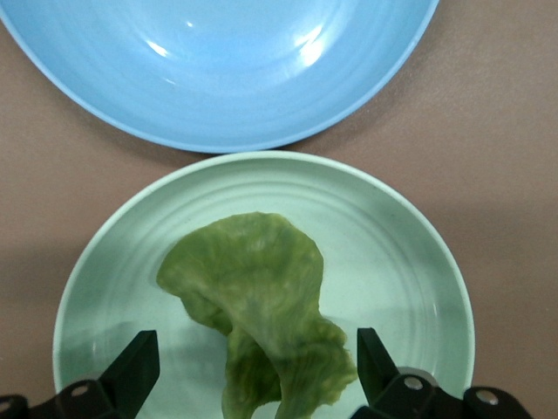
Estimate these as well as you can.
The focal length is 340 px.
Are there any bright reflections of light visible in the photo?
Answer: Yes, there are bright glints on the shiny blue dish at the top.
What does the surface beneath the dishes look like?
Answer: It is a plain, brownish surface with no obvious pattern.
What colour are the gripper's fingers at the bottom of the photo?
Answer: Black
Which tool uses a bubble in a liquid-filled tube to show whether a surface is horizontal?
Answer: A spirit level
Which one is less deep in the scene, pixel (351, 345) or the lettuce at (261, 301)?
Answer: The lettuce at (261, 301).
